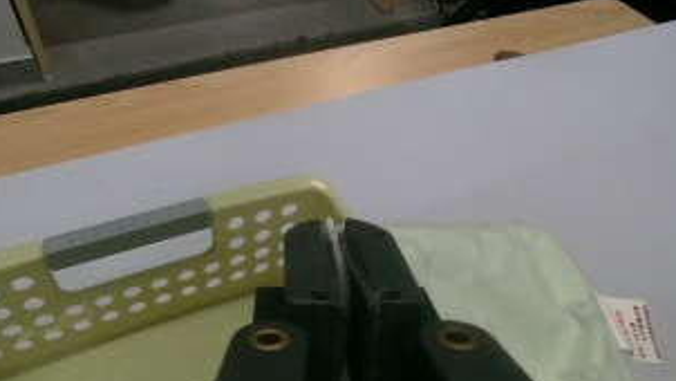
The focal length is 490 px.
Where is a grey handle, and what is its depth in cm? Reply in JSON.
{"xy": [97, 240], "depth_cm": 22.5}
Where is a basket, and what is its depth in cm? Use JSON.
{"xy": [5, 350], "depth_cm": 24.9}
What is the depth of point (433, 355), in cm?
6.9
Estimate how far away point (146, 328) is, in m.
0.286
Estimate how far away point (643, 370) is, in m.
0.300
